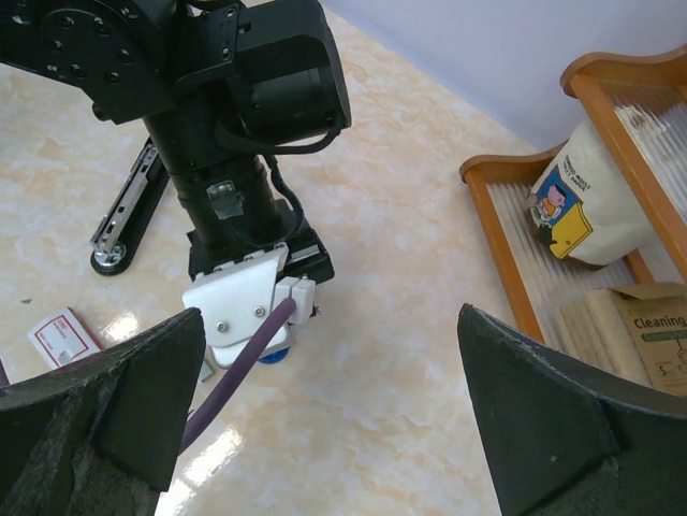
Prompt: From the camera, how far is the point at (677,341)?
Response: 14.1 inches

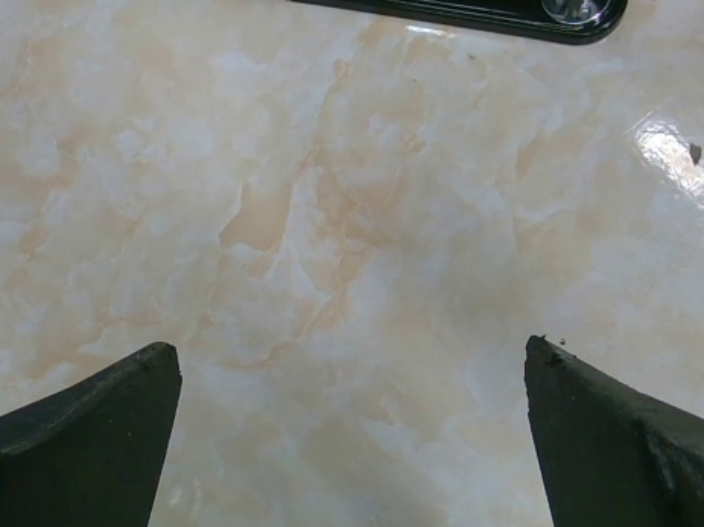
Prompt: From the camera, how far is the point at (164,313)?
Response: 11.1 inches

